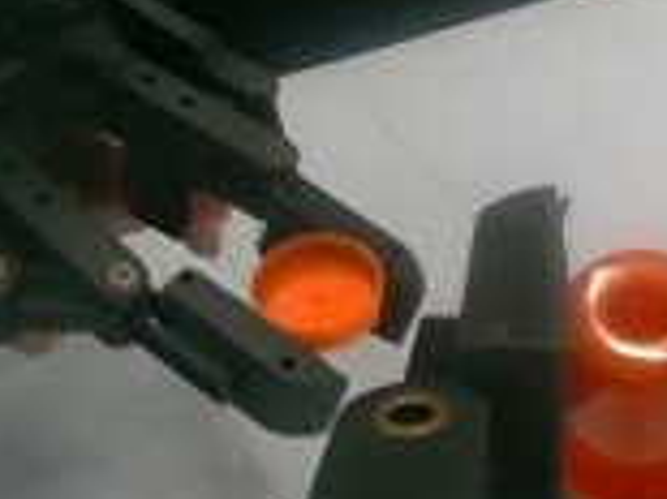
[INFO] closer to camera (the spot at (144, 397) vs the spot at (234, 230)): spot at (144, 397)
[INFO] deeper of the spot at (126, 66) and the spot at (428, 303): spot at (428, 303)
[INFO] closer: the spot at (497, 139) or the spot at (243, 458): spot at (243, 458)
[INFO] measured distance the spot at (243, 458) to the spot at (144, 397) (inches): 2.0
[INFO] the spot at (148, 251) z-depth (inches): 16.2
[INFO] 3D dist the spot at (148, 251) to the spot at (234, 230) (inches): 1.4
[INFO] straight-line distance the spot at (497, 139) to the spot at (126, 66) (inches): 9.2
